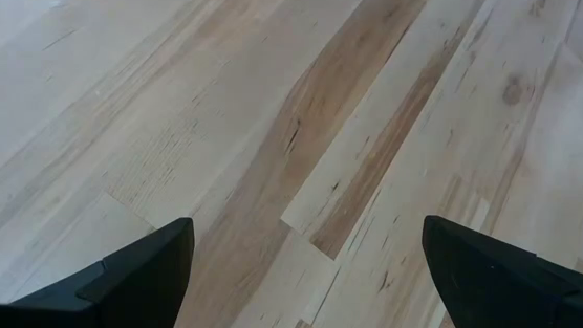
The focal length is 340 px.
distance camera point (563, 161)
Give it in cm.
31.0 cm, roughly.

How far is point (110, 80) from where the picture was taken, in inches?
It's roughly 7.6 in from the lens.

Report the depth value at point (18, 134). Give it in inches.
Looks like 6.7 in.

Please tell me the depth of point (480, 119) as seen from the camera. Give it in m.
I'd say 0.287 m.

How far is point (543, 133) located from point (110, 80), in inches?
Close to 13.8 in.

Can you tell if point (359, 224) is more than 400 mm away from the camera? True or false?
False.

